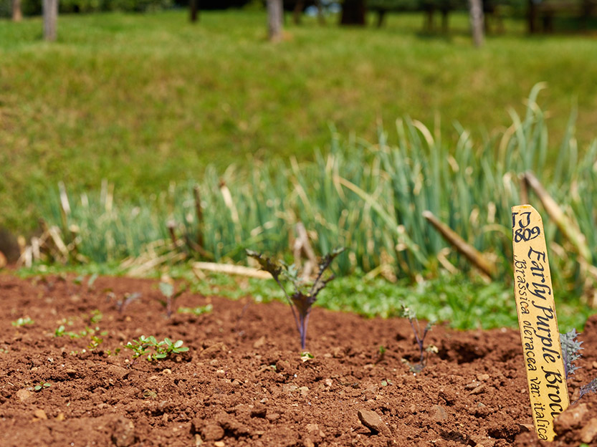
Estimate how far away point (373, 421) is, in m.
1.738
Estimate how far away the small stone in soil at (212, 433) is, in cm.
165.0
